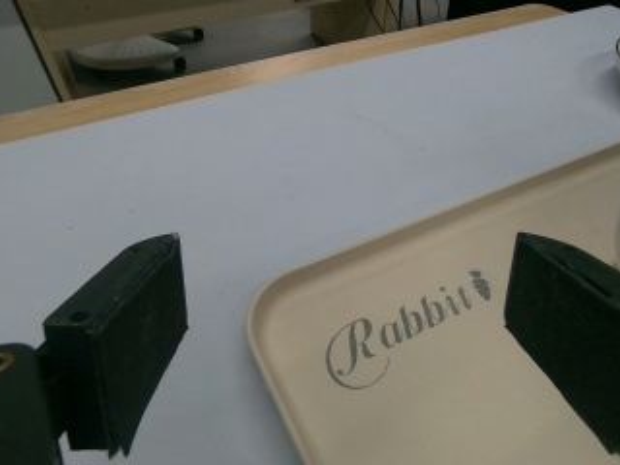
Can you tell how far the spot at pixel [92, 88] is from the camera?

~162.2 cm.

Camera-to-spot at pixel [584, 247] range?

~24.7 cm.

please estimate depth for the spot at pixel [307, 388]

~18.8 cm.

